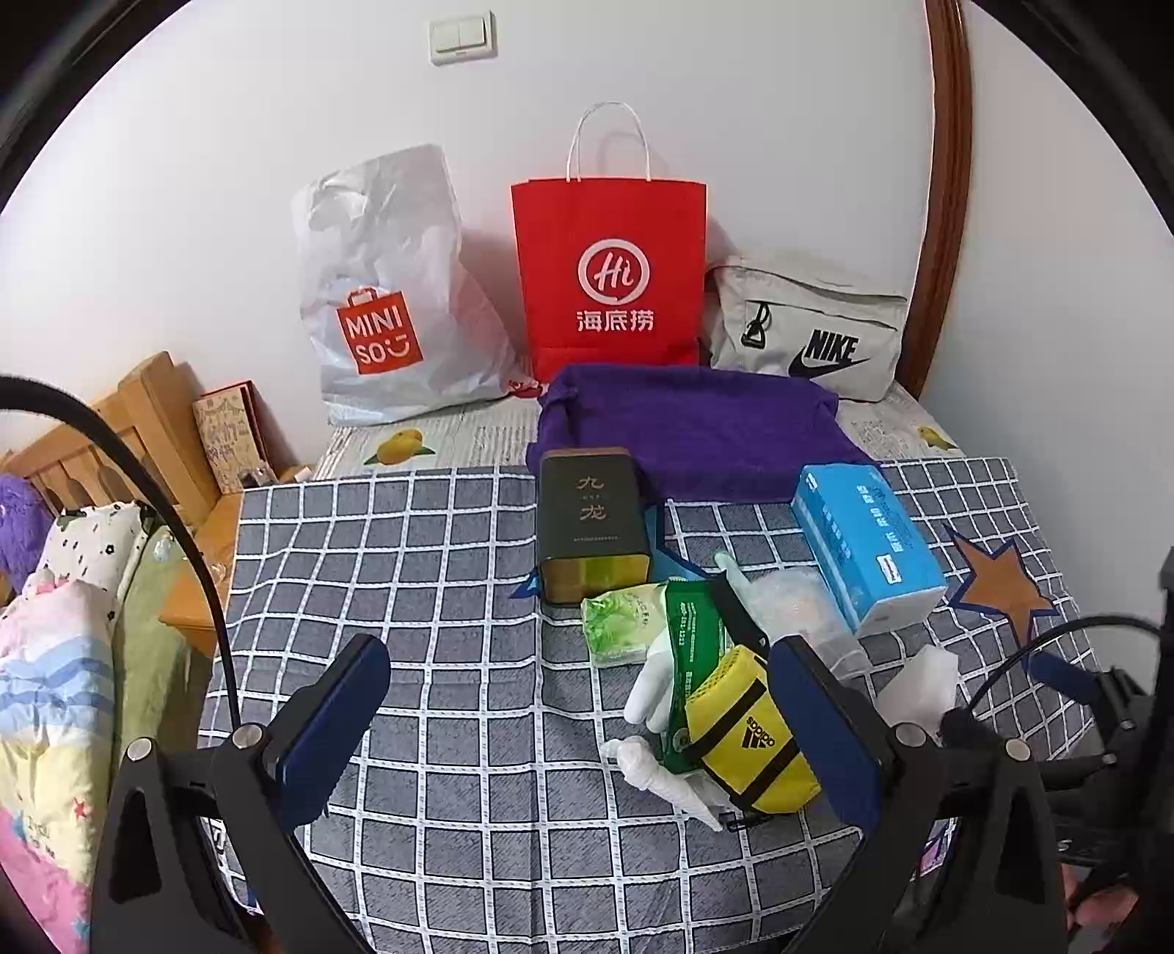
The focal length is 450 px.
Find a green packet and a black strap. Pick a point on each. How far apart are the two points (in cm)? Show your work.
Green packet: at (621, 621), depth ≈ 30.3 cm
Black strap: at (756, 690), depth ≈ 24.7 cm
Difference in the image plane ≈ 8.7 cm
Depth difference = 30.3 - 24.7 = 5.6 cm
Distance = √(difference in the image plane² + depth difference²) = √(8.7² + 5.6²) = 10.3 cm
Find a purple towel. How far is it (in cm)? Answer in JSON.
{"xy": [706, 435], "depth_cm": 49.7}
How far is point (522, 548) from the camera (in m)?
0.386
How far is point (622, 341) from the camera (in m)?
0.552
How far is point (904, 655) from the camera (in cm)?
28.9
